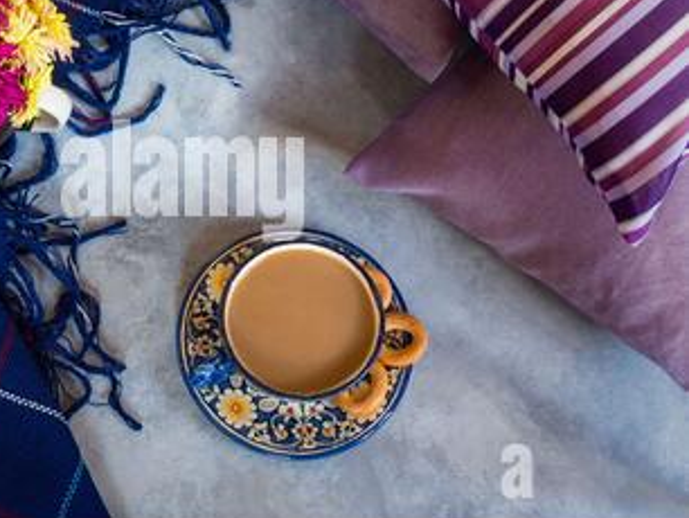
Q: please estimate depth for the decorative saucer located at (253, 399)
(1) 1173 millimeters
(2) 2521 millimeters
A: (1) 1173 millimeters
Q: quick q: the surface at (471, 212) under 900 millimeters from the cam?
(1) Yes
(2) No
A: (2) No
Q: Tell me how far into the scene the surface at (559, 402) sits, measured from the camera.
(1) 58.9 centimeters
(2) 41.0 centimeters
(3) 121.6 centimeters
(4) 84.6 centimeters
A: (3) 121.6 centimeters
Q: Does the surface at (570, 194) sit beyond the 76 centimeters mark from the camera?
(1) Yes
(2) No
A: (1) Yes
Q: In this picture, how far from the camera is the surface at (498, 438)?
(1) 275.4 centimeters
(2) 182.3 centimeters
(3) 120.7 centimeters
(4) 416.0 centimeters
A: (3) 120.7 centimeters
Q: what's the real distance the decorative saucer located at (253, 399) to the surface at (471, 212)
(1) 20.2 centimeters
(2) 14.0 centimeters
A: (1) 20.2 centimeters
